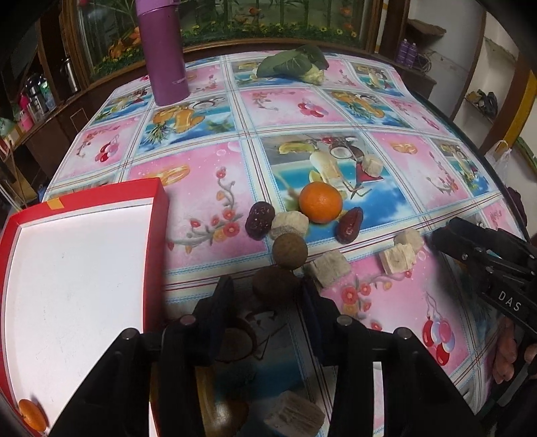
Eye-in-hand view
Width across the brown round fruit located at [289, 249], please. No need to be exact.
21 mm wide.
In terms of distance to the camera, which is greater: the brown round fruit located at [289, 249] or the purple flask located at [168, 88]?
The purple flask is the farther one.
